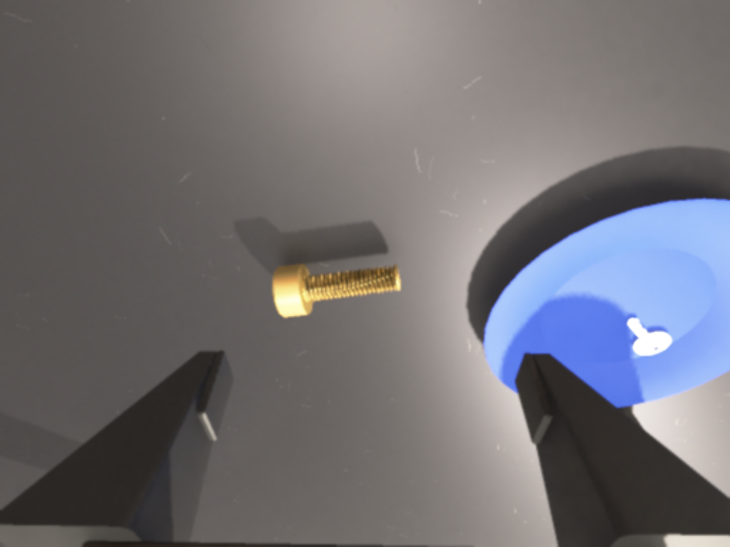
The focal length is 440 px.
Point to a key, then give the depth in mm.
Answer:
(648, 338), 298 mm

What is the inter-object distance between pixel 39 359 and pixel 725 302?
480 millimetres

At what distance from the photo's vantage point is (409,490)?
471mm

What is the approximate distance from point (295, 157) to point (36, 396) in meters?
0.321

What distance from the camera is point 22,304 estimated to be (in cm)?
29.5

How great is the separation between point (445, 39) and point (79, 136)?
7.15 inches

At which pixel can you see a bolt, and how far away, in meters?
(307, 288), 0.256 meters

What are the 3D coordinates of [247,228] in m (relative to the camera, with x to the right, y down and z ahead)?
(-0.068, -0.026, 0.253)

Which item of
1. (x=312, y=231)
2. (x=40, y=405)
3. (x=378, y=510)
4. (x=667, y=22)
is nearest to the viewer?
(x=667, y=22)

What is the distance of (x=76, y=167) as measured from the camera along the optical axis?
229 millimetres

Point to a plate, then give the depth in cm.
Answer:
(615,285), 27.2 cm

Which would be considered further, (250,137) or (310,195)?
(310,195)

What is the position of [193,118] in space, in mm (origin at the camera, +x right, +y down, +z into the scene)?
(-83, -74, 211)

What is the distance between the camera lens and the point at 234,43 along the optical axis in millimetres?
190

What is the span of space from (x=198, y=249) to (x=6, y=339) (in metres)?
0.181

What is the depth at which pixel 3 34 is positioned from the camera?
189 millimetres

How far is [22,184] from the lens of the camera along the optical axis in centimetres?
23.6

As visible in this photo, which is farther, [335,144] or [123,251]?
[123,251]

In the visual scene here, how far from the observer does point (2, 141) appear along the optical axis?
0.220m

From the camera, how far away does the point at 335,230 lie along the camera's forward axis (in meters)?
0.252
